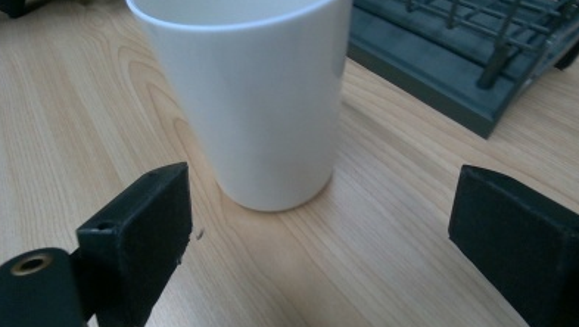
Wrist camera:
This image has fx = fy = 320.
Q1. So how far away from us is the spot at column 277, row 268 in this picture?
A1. approximately 14.6cm

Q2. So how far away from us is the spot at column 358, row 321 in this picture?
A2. approximately 13.0cm

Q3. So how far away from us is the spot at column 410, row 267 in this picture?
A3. approximately 14.2cm

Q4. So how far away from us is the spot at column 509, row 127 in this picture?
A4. approximately 18.8cm

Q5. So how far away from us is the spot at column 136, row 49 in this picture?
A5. approximately 27.1cm

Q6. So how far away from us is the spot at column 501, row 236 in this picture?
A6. approximately 7.5cm

